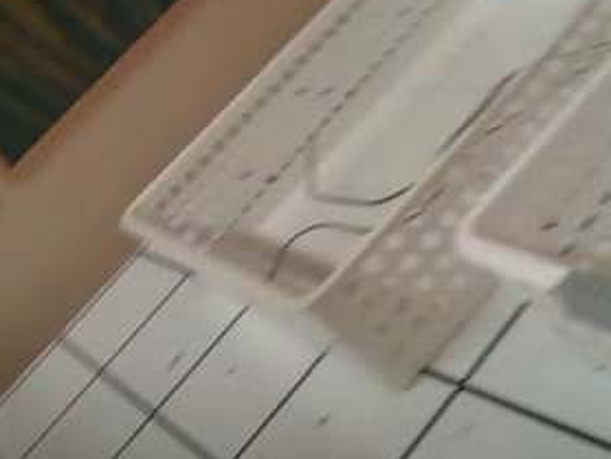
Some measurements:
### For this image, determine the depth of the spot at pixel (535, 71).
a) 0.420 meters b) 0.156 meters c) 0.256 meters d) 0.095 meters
a

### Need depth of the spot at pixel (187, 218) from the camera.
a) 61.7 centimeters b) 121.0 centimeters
a

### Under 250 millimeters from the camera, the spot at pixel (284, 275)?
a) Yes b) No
b

